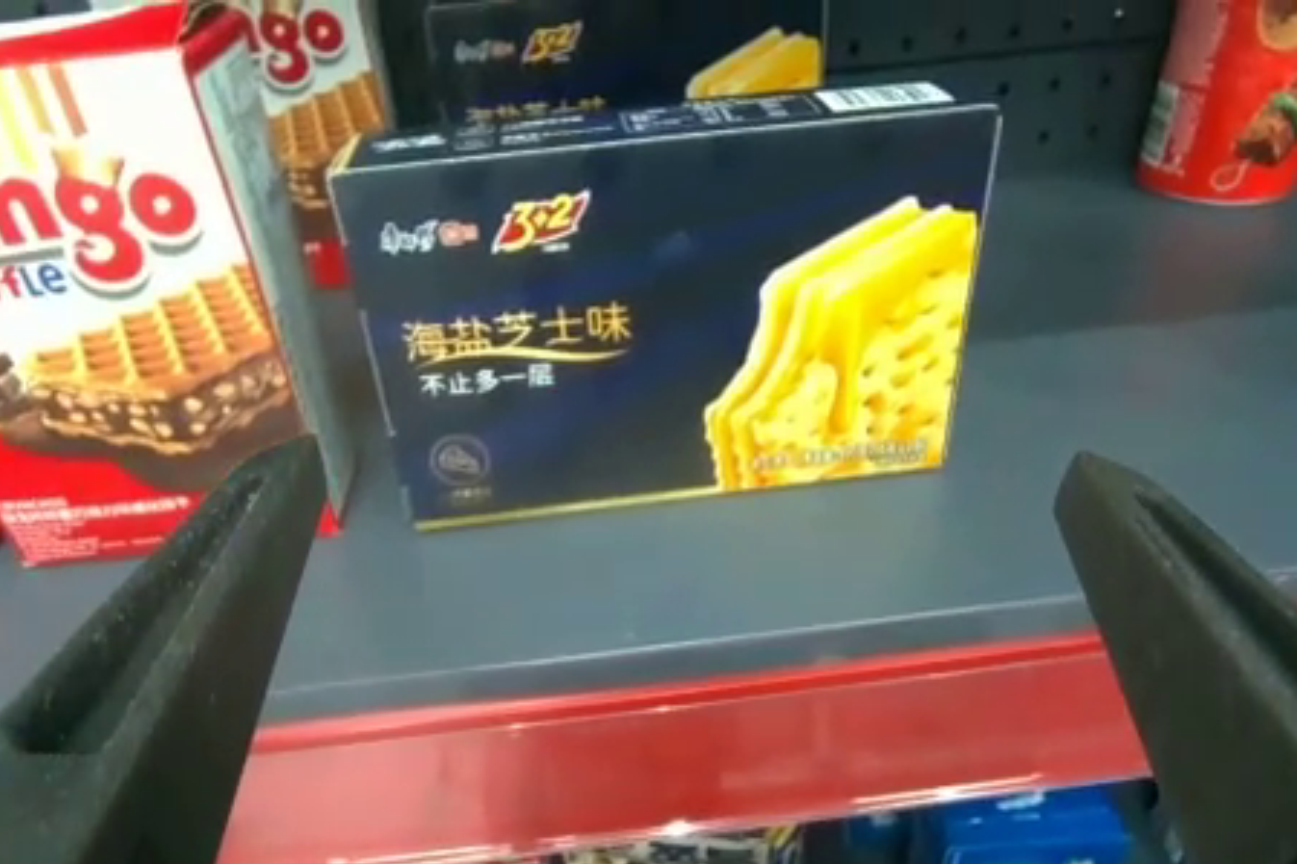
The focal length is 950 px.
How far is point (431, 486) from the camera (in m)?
0.26
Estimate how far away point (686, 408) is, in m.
0.25
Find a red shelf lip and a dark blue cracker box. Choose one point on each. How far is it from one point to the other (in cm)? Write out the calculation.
Red shelf lip: at (420, 784), depth ≈ 21.8 cm
Dark blue cracker box: at (530, 56), depth ≈ 35.8 cm
Gap in the image plane ≈ 24.0 cm
Depth gap = 35.8 - 21.8 = 14.0 cm
Straight-line distance = sqrt(gap in the image plane^2 + depth gap^2) = sqrt(24.0^2 + 14.0^2) = 27.8 cm
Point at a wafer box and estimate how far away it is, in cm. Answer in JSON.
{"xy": [21, 169], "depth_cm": 19.1}
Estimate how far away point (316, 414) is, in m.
0.24
